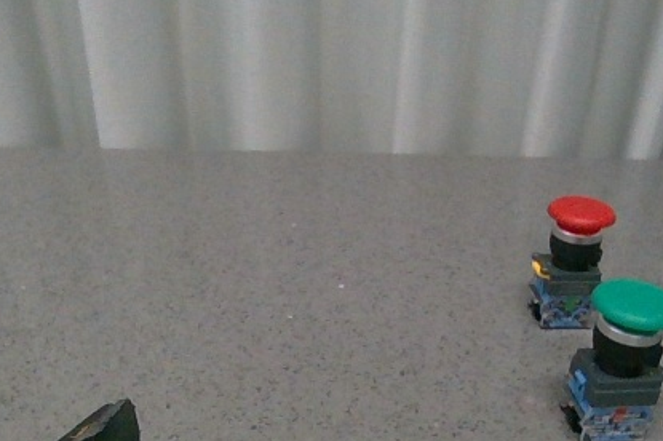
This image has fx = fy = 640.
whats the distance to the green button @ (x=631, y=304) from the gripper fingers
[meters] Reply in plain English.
roughly 0.213 metres
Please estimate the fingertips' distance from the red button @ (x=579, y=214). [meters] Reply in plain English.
The red button @ (x=579, y=214) is 0.296 metres away.
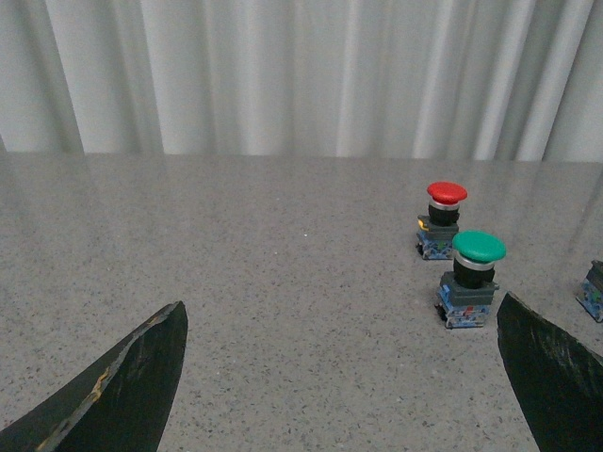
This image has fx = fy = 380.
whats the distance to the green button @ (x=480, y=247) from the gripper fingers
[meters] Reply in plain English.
roughly 0.212 metres
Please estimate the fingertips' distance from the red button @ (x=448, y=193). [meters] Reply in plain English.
The red button @ (x=448, y=193) is 0.296 metres away.
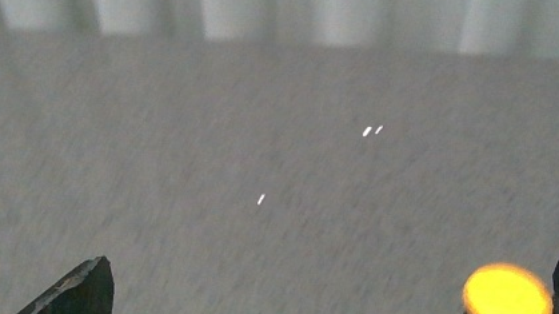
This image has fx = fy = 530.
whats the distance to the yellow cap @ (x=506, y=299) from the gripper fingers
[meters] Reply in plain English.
roughly 0.176 metres
